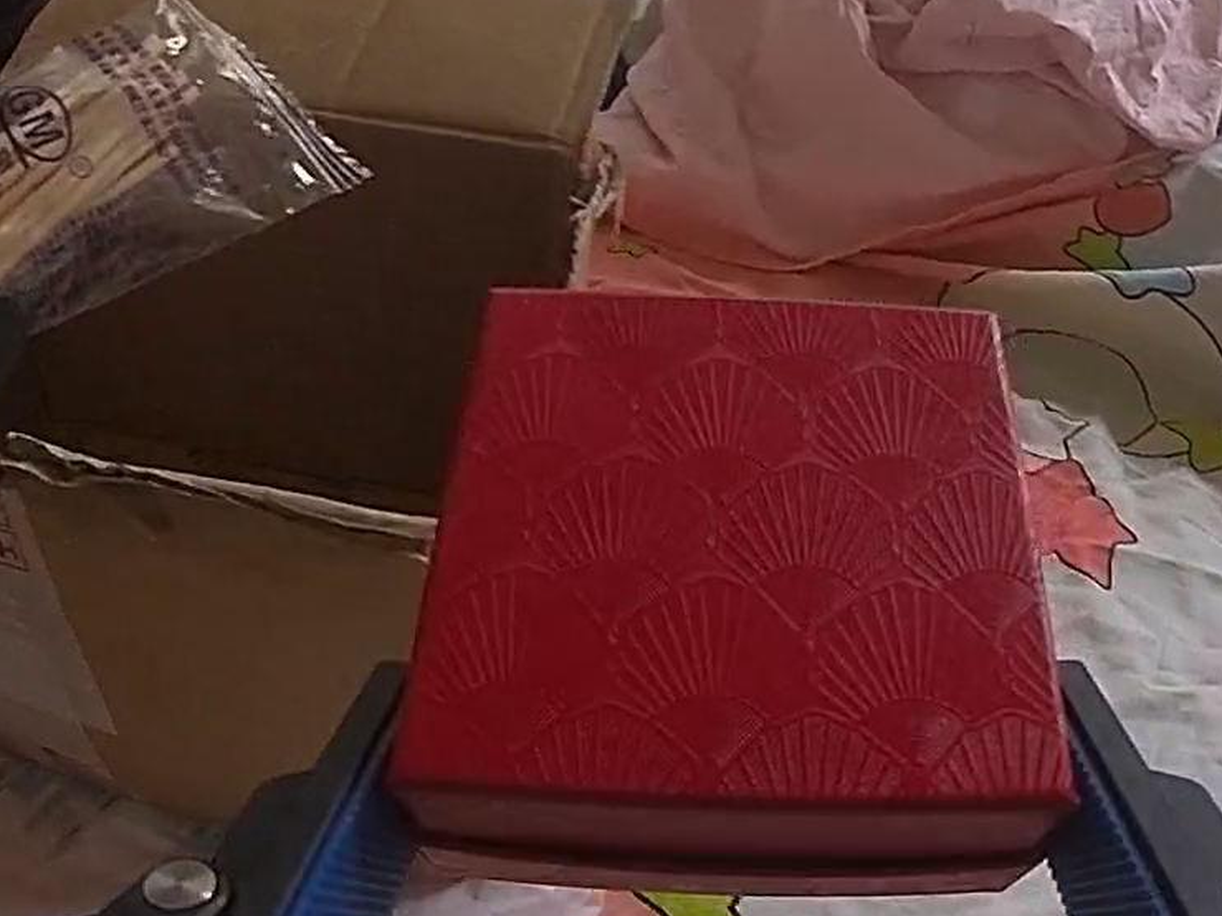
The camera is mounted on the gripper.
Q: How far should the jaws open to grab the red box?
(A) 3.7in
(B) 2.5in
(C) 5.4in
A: (B)
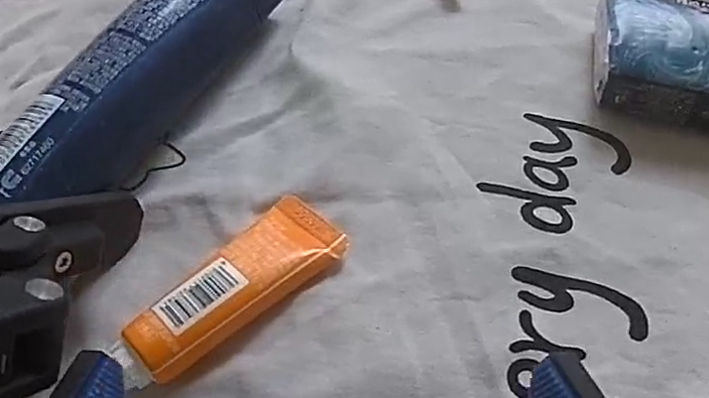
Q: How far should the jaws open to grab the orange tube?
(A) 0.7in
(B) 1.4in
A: (A)
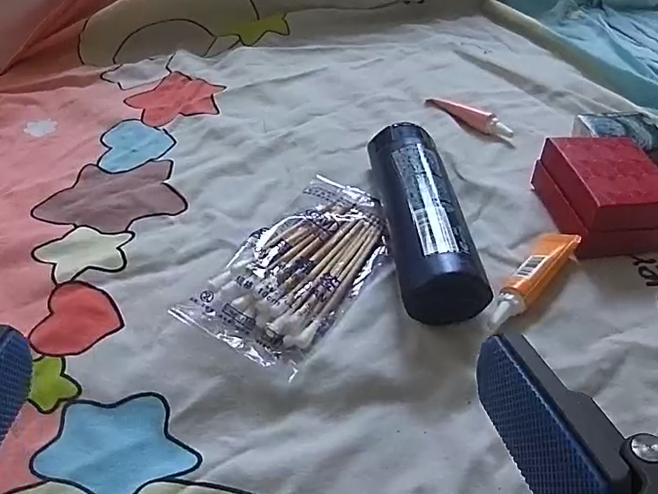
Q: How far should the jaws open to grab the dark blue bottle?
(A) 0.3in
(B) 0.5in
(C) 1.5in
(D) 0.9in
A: (C)
